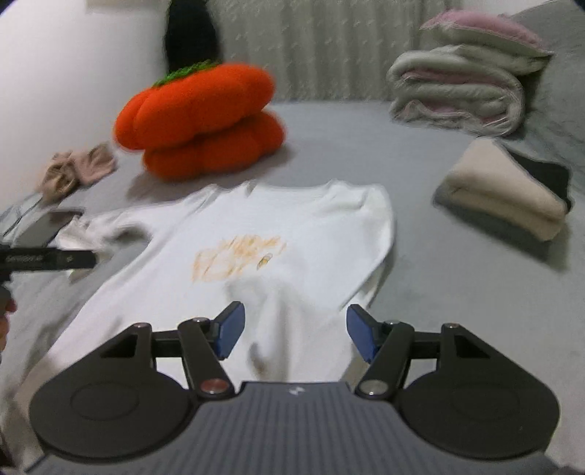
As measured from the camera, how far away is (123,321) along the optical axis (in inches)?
9.28

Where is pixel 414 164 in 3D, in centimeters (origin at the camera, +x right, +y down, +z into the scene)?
(24.6, -16.4, 51.3)

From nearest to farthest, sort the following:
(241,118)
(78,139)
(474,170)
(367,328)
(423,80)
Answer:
(367,328) → (474,170) → (241,118) → (423,80) → (78,139)

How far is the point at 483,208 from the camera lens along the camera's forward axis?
11.49 inches

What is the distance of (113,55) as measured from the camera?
4.474 feet

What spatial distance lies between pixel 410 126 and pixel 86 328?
38.28 inches

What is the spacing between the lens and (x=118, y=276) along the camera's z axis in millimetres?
291

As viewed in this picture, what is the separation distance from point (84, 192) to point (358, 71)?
6.995ft

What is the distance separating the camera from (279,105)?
135.5cm

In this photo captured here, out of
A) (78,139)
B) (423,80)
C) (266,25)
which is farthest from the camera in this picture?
(266,25)

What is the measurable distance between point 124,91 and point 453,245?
2396 mm

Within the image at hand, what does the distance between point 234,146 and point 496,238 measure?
0.484 metres

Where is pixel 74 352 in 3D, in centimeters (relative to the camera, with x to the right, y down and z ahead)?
(-23.2, 11.4, 19.9)

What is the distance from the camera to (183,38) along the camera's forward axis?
1788mm

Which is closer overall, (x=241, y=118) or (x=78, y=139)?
(x=241, y=118)

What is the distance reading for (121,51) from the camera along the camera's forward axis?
1429 millimetres

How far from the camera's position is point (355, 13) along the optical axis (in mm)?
1573

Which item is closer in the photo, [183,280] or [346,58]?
[183,280]

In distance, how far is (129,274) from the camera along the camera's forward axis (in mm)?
296

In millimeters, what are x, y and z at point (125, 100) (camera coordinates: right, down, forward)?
(-1376, -1161, 1672)

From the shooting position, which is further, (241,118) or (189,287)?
(241,118)

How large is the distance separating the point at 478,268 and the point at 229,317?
276 mm

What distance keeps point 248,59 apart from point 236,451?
268.4 centimetres
